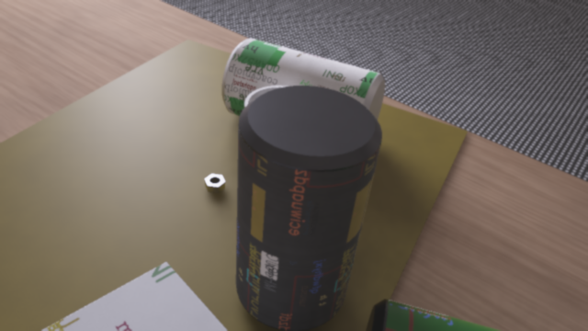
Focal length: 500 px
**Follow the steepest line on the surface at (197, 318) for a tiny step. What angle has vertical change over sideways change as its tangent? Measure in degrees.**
0 deg

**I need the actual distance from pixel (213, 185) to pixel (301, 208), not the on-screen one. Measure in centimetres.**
15.5 cm

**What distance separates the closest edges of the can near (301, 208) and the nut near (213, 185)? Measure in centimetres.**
6.3 cm

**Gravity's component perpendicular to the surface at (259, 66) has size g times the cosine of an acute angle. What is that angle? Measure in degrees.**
38 deg

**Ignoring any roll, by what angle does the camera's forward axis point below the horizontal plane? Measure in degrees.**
38 deg

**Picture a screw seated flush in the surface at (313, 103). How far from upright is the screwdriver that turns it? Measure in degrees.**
0 deg

